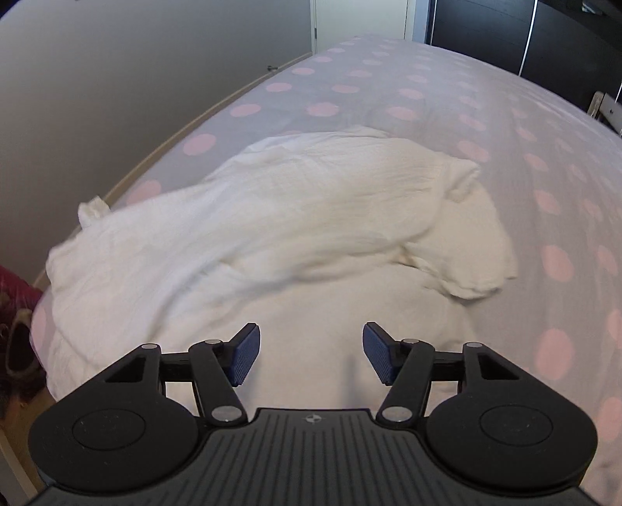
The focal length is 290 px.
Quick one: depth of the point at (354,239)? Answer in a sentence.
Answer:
Its depth is about 23.5 cm.
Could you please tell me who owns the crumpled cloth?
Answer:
Sorry, the photo can't show that.
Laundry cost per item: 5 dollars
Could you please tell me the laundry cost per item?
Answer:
The laundry cost is 5 dollars per item.
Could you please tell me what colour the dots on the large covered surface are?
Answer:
The dots are pale pink.
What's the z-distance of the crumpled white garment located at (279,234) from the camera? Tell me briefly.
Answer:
22.5 cm, roughly.
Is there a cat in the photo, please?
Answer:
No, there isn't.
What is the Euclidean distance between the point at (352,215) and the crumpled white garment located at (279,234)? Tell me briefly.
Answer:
Best guess: 7.4 cm.
